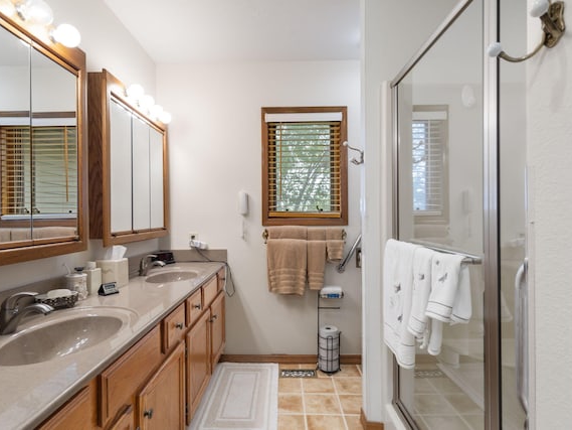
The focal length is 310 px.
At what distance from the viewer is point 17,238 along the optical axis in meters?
1.18

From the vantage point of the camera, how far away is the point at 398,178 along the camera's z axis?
1.66 m

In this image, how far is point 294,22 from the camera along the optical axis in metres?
2.13

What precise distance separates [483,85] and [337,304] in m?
1.99

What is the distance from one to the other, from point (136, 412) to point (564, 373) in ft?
4.06

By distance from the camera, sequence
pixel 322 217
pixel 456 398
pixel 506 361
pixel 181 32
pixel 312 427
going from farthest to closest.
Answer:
pixel 322 217
pixel 181 32
pixel 312 427
pixel 456 398
pixel 506 361

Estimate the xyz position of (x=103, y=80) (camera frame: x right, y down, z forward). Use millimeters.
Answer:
(-1010, -743, 1699)

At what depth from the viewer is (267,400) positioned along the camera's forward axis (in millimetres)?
2113

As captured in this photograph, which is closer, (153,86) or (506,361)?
(506,361)

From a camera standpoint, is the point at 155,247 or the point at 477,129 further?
the point at 155,247

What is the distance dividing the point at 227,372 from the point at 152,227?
128 centimetres

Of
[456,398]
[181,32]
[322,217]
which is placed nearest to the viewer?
[456,398]

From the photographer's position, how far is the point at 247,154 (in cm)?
267

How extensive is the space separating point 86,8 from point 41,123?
858 millimetres

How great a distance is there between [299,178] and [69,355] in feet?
6.78

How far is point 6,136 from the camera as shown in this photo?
114 cm

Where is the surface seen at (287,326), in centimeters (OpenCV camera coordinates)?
(1, 95, 267)

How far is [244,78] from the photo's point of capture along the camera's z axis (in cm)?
266

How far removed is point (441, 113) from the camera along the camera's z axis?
4.52 ft

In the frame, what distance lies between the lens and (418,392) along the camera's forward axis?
158 centimetres

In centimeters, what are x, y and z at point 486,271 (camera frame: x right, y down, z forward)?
(63, 18, 102)

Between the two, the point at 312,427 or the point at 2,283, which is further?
the point at 312,427

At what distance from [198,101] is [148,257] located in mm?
1369
